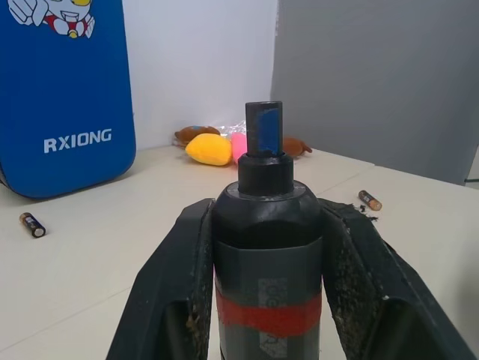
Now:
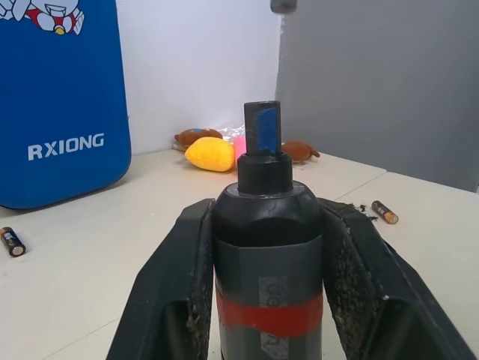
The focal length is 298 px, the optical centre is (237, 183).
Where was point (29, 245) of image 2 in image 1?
[48, 228]
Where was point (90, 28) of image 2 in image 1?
[100, 32]
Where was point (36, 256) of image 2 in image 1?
[55, 237]
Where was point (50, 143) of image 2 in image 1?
[63, 137]
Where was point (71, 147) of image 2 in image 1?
[82, 141]
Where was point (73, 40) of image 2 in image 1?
[84, 43]
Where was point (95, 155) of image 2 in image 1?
[103, 149]
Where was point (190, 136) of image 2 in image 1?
[190, 132]
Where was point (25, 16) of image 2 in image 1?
[43, 21]
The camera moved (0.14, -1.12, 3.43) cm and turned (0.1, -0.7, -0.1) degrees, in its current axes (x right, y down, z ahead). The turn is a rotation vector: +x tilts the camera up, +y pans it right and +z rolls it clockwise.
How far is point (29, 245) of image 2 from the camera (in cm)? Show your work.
In image 1: (48, 228)
Lens distortion: small
Without the rotation = (48, 228) rotated by (-0.1, 0.7, 0.1) degrees = (53, 228)
Disparity in x = 53 - 29 = 24 px
Pixels from centre = 53 - 237 = -184 px
Depth = (focal length · move right - pixels from centre · move ahead) / disparity = (298 · 0.14 - (-184) · 3.43) / 24 = (41.72 - (-631.12)) / 24 = 672.84 / 24 = 28.0 cm
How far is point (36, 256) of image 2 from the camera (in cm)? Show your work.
In image 1: (55, 237)
Lens distortion: small
Without the rotation = (55, 237) rotated by (-0.1, 0.7, 0.1) degrees = (60, 237)
Disparity in x = 60 - 36 = 24 px
Pixels from centre = 60 - 237 = -177 px
Depth = (focal length · move right - pixels from centre · move ahead) / disparity = (298 · 0.14 - (-177) · 3.43) / 24 = (41.72 - (-607.11)) / 24 = 648.83 / 24 = 27.0 cm
